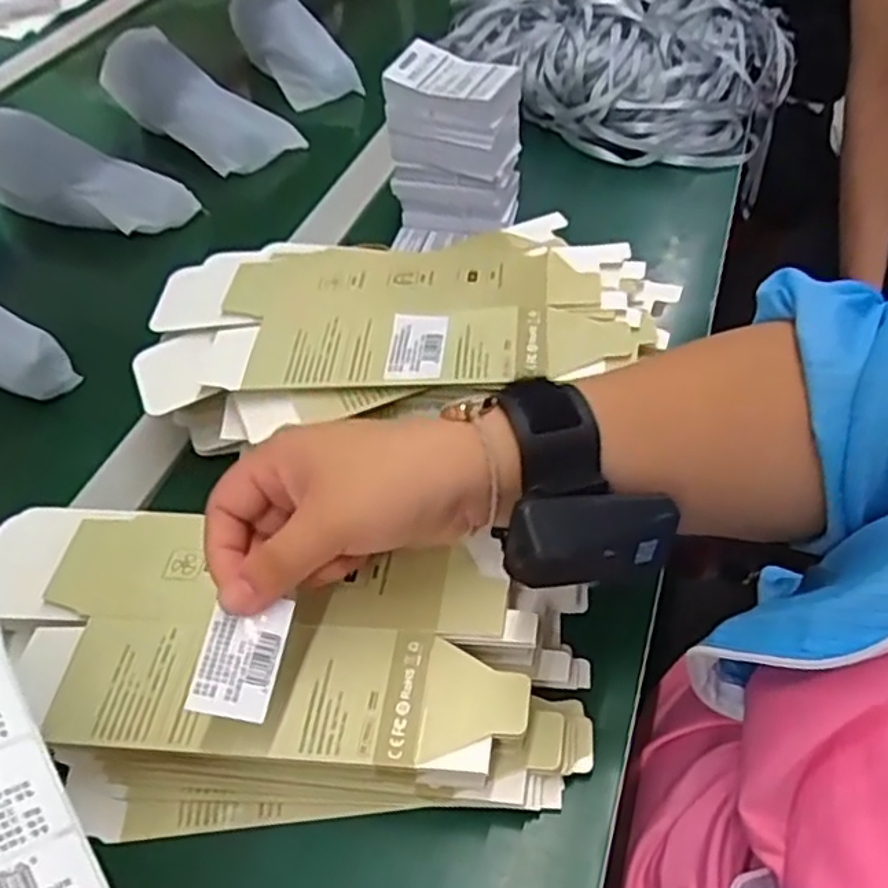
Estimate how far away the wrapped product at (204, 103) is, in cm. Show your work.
Edge pixels: (108, 49), (270, 164)
Actual span ~ 18.3 cm
Span in the image = sqrt((270 - 108)**2 + (164 - 49)**2) = 199 px
Focal length ~ 780 px
Distance from the camera = focal length * actual span / span in the image = 780 * 18.3 / 199 = 71.7 cm
